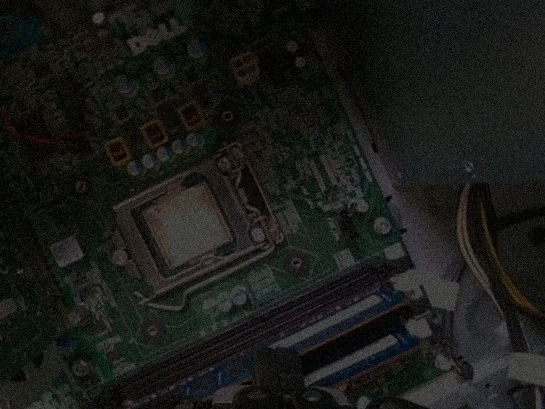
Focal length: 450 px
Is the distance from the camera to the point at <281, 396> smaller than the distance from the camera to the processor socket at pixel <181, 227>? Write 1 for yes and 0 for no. 1
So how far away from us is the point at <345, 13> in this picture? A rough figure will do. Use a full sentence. The distance between the camera and the point at <345, 13> comes out to 19 centimetres.
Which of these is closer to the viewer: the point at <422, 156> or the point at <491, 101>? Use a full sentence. Of the point at <422, 156> and the point at <491, 101>, the one in front from the camera's view is the point at <491, 101>.
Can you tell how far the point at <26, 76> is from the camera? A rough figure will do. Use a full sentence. By my estimate, the point at <26, 76> is 20 centimetres from the camera.
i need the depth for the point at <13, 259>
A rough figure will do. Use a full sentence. By my estimate, the point at <13, 259> is 18 centimetres from the camera.
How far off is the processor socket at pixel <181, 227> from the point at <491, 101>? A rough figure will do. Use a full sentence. From the point at <491, 101> to the processor socket at pixel <181, 227> it is 13 centimetres.
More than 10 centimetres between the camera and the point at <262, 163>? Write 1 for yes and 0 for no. 1
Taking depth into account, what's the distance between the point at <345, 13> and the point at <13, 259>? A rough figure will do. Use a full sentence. A straight line from the point at <345, 13> to the point at <13, 259> would be 17 centimetres long.
